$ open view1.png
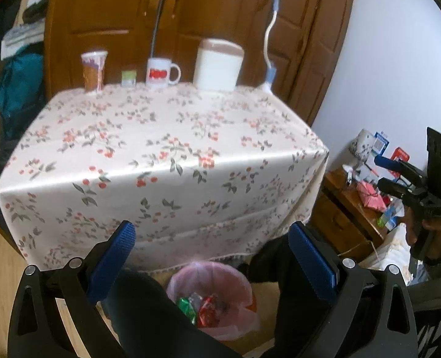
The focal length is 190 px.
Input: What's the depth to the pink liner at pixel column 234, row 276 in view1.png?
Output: It's 59.9 centimeters away.
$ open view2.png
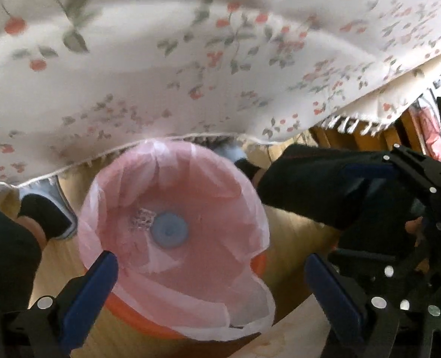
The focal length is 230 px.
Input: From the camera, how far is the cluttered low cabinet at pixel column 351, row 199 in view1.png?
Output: It's 88.1 centimeters away.
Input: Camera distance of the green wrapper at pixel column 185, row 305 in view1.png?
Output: It's 63.4 centimeters away.
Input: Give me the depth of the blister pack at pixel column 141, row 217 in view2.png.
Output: 46.0 centimeters, roughly.
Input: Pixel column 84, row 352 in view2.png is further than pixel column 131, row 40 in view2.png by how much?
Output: I'd say 29.2 centimeters.
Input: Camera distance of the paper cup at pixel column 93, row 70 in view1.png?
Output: Approximately 43.6 centimeters.
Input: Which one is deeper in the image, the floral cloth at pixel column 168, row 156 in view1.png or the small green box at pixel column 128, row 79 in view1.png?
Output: My answer is the small green box.
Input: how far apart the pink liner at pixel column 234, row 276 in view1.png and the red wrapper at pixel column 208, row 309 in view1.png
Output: About 22.8 centimeters, straight-line.
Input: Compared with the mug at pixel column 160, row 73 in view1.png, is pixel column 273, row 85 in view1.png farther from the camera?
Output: Yep
